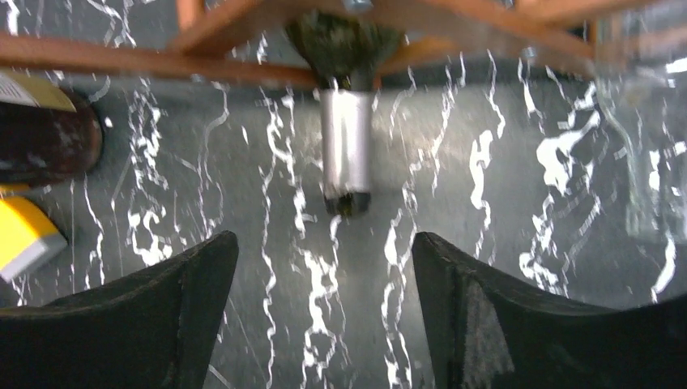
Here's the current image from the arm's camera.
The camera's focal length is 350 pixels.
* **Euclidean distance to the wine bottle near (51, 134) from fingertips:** 19.3 cm
